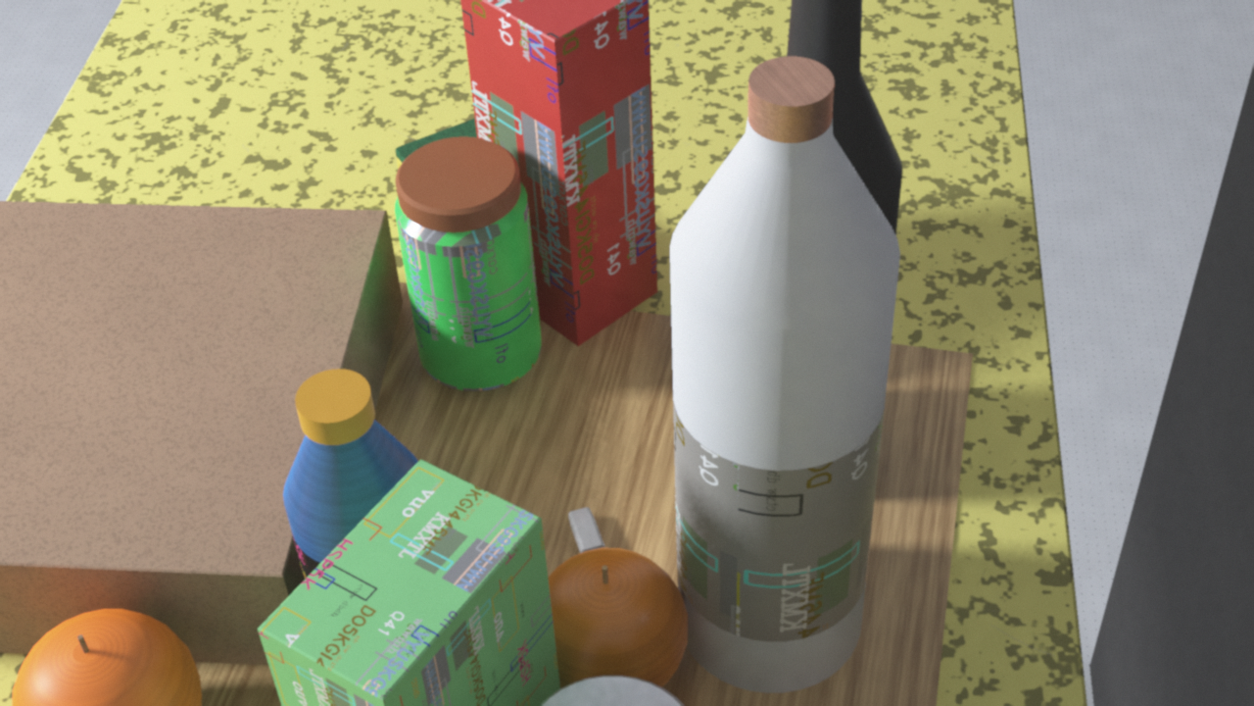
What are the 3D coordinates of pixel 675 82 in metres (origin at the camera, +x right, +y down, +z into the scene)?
(0.032, -0.181, 1.121)

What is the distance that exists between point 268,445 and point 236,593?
78mm

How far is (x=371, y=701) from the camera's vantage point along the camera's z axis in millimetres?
592

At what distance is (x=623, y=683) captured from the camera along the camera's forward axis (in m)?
0.666

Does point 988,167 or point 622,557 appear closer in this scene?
point 622,557

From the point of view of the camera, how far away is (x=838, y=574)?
2.376ft

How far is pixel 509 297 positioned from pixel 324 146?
10.64 inches

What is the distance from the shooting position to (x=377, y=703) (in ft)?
1.935

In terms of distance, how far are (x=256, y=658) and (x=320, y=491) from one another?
151mm

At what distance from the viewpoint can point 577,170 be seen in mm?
860

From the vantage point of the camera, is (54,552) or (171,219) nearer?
(54,552)

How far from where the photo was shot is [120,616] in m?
0.734

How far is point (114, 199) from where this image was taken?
3.454 ft

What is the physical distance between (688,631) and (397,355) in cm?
25.9

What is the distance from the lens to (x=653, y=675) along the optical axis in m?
0.738

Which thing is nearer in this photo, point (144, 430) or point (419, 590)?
point (419, 590)

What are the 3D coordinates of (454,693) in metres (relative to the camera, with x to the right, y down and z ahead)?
(-0.065, 0.129, 0.633)
